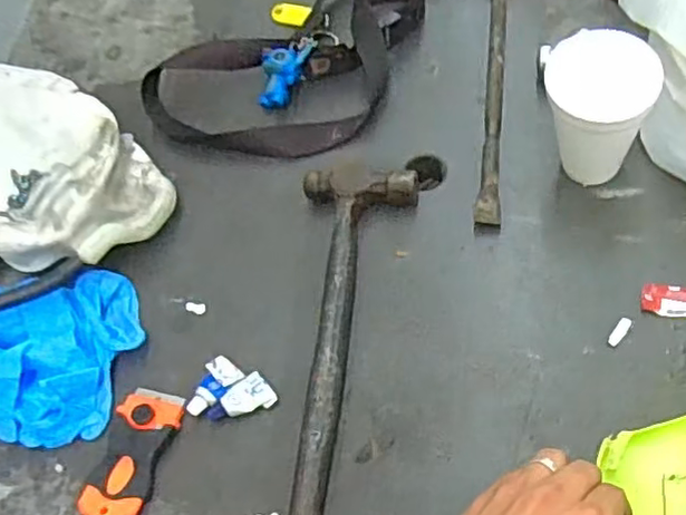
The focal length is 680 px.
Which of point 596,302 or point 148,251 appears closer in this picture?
point 596,302

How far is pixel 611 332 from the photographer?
0.47m

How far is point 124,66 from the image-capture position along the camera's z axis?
69.5 cm

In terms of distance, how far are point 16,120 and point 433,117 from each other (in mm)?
317

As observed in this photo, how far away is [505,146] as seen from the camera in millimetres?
569

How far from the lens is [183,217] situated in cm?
60.4

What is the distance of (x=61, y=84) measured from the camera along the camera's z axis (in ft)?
2.04

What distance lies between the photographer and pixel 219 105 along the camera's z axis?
645 millimetres

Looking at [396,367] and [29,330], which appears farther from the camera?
[29,330]

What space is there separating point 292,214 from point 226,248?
0.196ft

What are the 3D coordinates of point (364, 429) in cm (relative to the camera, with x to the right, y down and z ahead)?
(1.6, 12.2, 47.6)

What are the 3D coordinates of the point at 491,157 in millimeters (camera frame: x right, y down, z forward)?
(123, -79, 560)

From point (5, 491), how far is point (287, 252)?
259 mm

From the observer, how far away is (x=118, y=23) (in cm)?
72.8

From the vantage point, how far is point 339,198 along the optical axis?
546 millimetres

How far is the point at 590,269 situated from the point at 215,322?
11.39 inches

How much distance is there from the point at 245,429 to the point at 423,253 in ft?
0.61

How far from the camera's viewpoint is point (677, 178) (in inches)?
20.26

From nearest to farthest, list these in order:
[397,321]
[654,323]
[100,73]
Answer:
1. [654,323]
2. [397,321]
3. [100,73]

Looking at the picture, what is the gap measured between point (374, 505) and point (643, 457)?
184 mm

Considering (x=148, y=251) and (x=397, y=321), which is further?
(x=148, y=251)

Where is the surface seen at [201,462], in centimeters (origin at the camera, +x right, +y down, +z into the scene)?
(-9.6, 14.6, 49.3)

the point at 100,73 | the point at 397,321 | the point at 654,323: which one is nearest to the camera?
the point at 654,323
